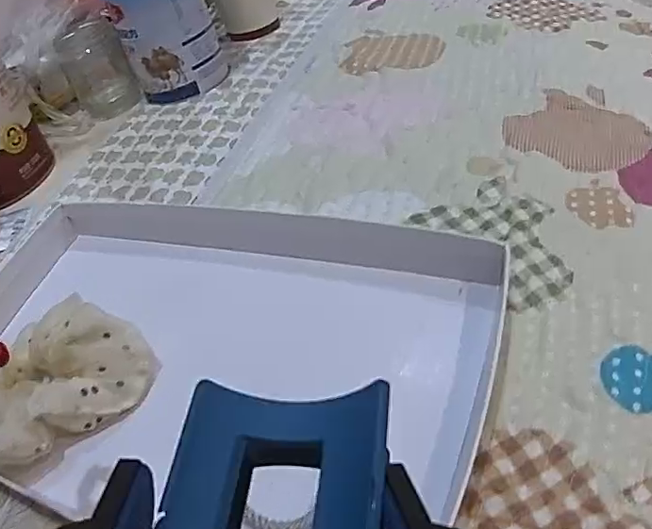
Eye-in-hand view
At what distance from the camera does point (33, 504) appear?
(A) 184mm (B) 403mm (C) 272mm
C
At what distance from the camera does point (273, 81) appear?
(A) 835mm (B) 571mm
B
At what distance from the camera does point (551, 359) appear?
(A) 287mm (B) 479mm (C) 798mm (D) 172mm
A
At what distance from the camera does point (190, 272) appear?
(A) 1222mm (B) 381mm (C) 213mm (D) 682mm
B
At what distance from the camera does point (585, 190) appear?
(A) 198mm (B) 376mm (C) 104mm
B
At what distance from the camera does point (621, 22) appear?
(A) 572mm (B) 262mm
A
